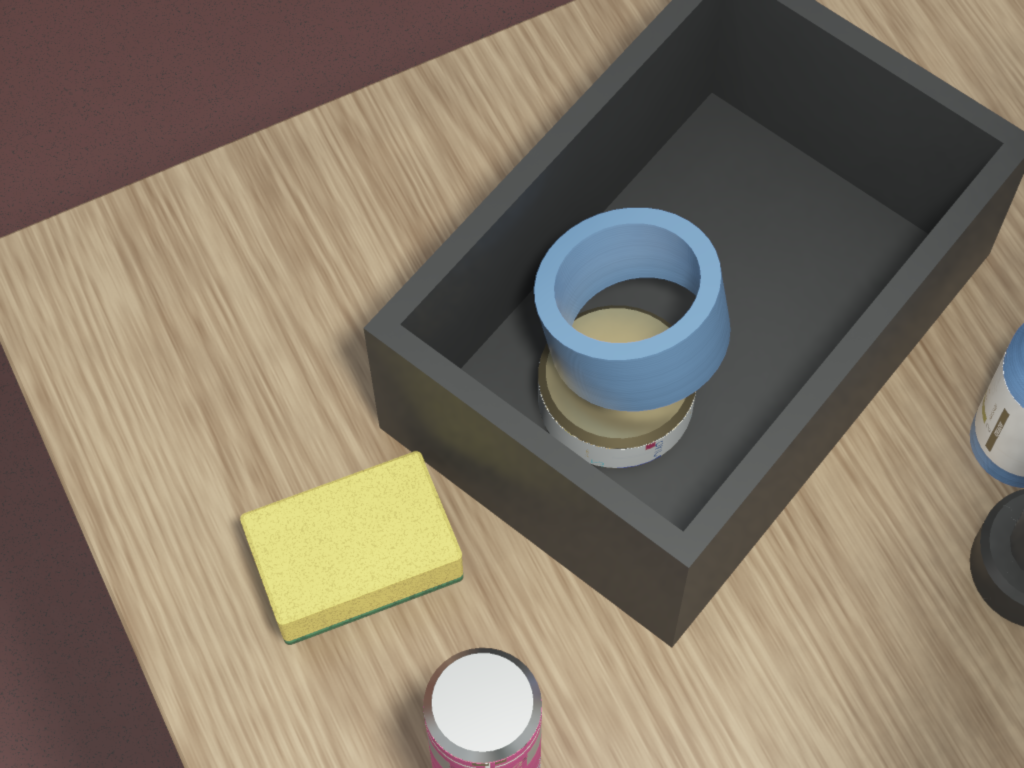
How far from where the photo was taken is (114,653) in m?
1.76

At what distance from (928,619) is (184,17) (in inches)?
49.00

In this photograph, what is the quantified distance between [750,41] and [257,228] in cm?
29.9

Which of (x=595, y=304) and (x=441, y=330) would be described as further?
(x=595, y=304)

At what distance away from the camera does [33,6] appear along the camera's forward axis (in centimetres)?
205.4

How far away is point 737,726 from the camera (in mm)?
1024

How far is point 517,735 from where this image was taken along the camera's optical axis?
2.904 feet

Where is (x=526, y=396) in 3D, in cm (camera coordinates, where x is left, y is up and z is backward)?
(-0.8, -0.7, -110.1)

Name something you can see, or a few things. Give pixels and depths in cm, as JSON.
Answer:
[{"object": "sponge", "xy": [353, 547], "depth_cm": 102.8}]

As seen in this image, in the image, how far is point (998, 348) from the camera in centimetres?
111.5

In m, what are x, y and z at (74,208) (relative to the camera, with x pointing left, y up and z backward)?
(0.252, 0.101, -1.158)

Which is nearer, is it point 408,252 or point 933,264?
point 933,264

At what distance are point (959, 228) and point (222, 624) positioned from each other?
16.93 inches

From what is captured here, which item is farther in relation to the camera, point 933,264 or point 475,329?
point 475,329

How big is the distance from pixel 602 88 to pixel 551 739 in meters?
0.34

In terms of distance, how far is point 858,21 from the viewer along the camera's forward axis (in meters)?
1.21

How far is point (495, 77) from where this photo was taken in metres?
1.19

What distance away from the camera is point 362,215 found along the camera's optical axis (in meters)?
1.15
